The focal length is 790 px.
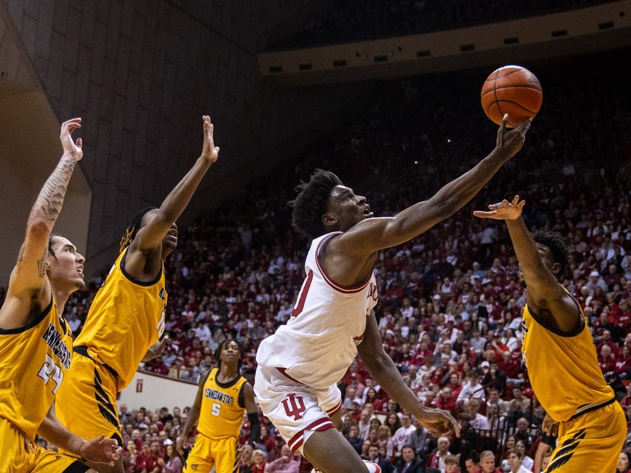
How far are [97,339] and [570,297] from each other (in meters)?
2.97

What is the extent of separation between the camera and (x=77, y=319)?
19.4 meters

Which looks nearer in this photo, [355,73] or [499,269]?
[499,269]

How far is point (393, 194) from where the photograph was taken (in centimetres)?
2283

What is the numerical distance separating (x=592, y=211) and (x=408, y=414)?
863 cm

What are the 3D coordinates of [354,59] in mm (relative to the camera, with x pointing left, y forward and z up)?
(-1174, 24122, 5378)

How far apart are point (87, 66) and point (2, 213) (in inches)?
189

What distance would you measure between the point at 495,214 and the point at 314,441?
1.54 meters

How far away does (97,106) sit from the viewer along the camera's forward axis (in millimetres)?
21029

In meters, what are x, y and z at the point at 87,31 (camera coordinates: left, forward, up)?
(5.92, 20.53, 5.33)

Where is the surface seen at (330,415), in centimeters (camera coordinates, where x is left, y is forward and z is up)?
(-8, 433, -98)

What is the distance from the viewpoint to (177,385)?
607 inches

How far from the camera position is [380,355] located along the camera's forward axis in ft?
14.8

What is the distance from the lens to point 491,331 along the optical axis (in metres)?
12.9

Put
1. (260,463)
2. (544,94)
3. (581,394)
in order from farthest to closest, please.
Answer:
(544,94)
(260,463)
(581,394)

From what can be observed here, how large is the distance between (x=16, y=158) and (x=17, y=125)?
4.51 feet

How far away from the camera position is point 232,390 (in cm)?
886

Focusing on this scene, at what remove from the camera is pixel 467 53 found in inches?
897

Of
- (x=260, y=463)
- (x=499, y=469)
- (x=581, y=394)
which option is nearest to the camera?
(x=581, y=394)

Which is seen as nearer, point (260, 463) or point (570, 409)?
point (570, 409)

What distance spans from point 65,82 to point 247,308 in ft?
24.4

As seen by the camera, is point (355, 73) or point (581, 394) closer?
point (581, 394)

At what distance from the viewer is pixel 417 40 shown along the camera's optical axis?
22.8 metres
